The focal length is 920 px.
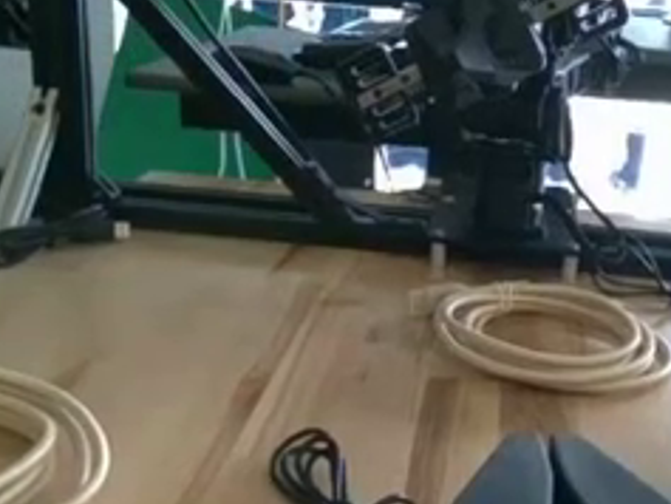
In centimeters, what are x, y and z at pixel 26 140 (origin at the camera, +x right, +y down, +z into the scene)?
(-23.5, -8.5, 76.2)

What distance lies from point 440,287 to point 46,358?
26.9 cm

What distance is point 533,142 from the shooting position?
713 mm

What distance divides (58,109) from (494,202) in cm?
35.6

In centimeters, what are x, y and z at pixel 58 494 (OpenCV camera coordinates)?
(-12.1, 10.8, 42.0)

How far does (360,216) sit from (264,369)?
0.258 meters

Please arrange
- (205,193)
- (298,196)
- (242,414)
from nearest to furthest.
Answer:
(242,414), (298,196), (205,193)

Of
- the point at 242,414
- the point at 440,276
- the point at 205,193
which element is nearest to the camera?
the point at 242,414

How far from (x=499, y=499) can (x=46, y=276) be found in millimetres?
636

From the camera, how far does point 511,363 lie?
0.542 meters

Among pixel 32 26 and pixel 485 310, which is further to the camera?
pixel 32 26

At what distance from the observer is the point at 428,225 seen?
0.757m

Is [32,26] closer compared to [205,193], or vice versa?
[32,26]

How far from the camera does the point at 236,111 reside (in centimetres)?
76.4

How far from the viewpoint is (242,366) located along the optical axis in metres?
0.554

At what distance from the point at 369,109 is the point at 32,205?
29.7cm

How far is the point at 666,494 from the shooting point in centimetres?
42.8

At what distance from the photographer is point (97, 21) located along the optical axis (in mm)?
790

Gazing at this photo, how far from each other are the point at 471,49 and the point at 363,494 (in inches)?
11.21

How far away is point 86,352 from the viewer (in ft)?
1.856

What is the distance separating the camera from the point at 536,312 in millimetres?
643

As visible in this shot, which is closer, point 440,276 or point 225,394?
point 225,394

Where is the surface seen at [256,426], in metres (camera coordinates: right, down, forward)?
(-0.040, 0.091, 0.487)
